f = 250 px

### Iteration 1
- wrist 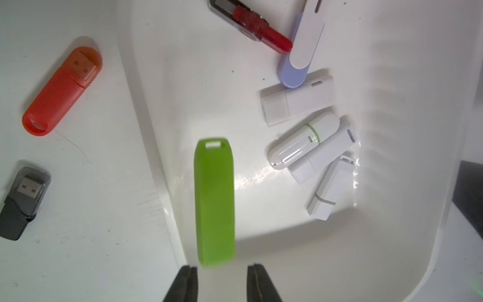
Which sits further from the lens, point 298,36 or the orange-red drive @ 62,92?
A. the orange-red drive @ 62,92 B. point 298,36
B.

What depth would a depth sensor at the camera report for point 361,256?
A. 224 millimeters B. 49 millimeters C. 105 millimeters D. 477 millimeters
A.


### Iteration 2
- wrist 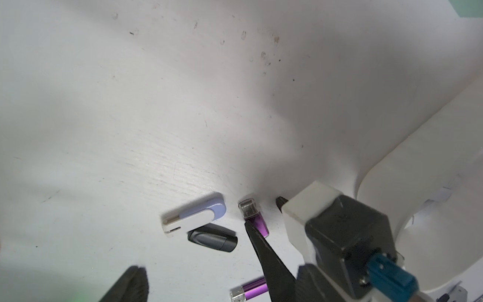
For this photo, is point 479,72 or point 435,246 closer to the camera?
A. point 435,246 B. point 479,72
B.

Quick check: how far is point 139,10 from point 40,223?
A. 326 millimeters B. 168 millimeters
B.

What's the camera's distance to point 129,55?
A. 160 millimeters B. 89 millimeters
A.

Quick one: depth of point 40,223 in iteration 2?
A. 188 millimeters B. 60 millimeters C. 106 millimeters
A.

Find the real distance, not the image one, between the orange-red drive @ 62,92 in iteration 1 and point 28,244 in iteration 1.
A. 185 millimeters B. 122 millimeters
B.


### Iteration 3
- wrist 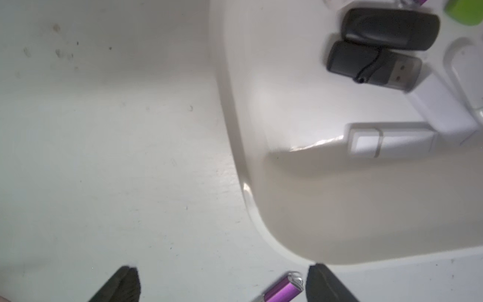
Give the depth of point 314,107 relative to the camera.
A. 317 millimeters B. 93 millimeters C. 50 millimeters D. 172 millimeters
D.

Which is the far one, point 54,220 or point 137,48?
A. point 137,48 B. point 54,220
B.

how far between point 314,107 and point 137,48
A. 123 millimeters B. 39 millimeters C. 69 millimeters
A.

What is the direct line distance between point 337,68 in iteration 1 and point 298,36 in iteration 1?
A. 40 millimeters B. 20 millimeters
A.

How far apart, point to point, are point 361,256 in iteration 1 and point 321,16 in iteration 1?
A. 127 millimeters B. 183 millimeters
B.

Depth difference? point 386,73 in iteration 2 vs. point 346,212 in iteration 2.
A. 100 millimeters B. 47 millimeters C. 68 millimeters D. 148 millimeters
A.

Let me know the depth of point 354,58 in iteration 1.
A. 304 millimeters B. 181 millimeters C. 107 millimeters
B.

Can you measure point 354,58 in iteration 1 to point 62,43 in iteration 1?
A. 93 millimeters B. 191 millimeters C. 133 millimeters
B.

